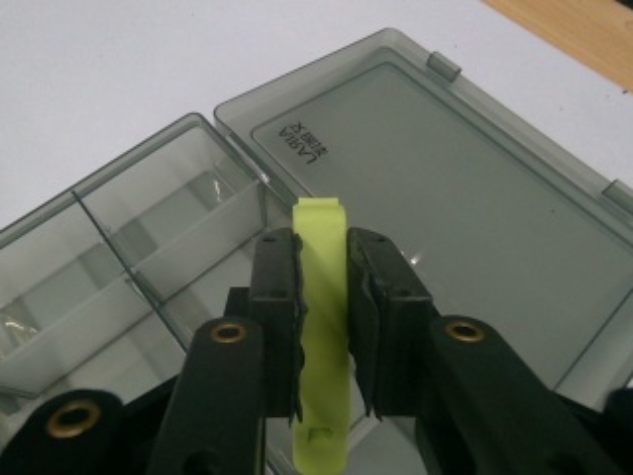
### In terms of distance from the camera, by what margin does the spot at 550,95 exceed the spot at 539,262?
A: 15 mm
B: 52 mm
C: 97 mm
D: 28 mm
B

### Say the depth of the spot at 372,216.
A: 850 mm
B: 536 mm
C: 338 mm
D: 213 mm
D

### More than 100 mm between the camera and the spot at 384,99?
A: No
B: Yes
B

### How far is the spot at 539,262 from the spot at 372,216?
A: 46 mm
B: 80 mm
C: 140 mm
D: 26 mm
B

